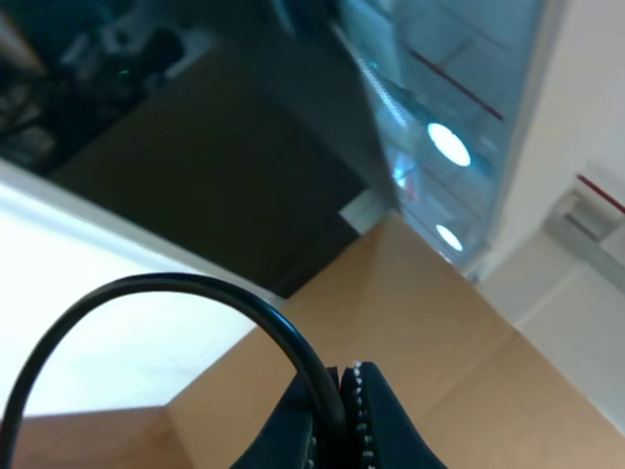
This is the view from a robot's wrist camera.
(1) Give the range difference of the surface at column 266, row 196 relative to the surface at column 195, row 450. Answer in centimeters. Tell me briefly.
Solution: Roughly -17.3 cm.
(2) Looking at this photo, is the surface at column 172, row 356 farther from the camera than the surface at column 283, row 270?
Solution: No
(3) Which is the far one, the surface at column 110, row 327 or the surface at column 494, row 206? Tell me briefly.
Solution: The surface at column 494, row 206 is the farther one.
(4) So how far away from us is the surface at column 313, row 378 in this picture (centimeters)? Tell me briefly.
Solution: 7.6 cm from the camera.
